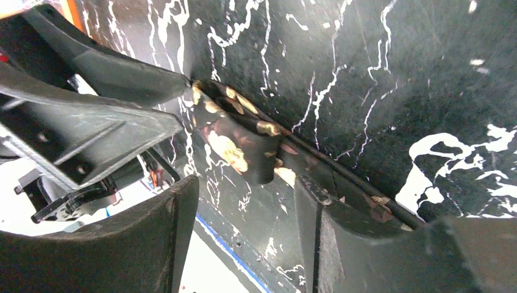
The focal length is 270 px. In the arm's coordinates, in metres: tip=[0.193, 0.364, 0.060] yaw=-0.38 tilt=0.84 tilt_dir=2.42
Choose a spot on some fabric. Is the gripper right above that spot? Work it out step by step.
Fabric: pixel (252, 143)
Going straight down, the gripper lands at: (261, 169)
Gap right in the image ≈ -0.005 m
Gap up in the image ≈ 0.017 m
Image right, in the arm's axes = (cos(yaw), sin(yaw)) = (cos(-0.38), sin(-0.38)) = (0.929, -0.371)
Image up, in the arm's axes = (-sin(yaw), cos(yaw)) = (0.371, 0.929)
Move = gap right * image right + gap up * image up = -0.005 * (0.929, -0.371) + 0.017 * (0.371, 0.929) = (0.002, 0.018) m
New position = tip + move = (0.193, 0.364) + (0.002, 0.018) = (0.195, 0.382) m
Length of the move = sqrt(0.002^2 + 0.018^2) = 0.018 m
Lined up (within 0.02 m)? 0.018 < 0.02, so yes
